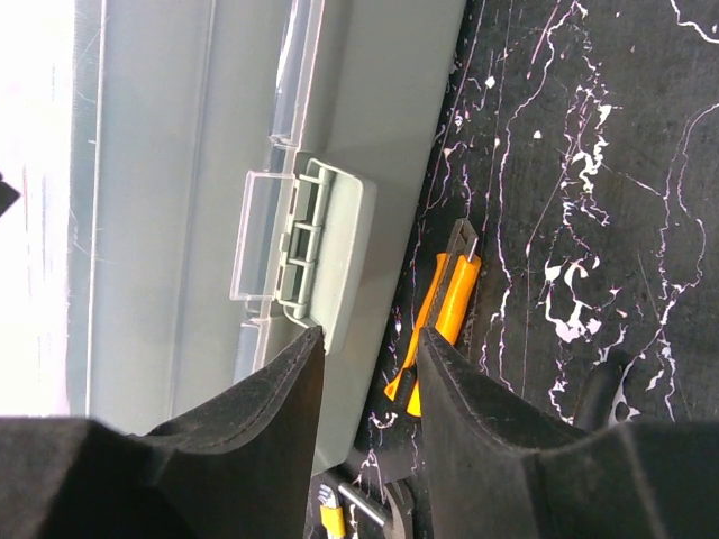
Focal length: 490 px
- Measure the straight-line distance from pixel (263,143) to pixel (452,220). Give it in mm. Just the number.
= 126
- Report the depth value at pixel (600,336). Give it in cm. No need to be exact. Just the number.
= 23
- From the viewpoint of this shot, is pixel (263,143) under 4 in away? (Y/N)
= N
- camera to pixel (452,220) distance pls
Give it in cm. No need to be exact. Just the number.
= 31
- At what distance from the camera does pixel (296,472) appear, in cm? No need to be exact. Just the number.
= 10
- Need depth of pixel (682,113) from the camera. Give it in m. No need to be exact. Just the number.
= 0.20
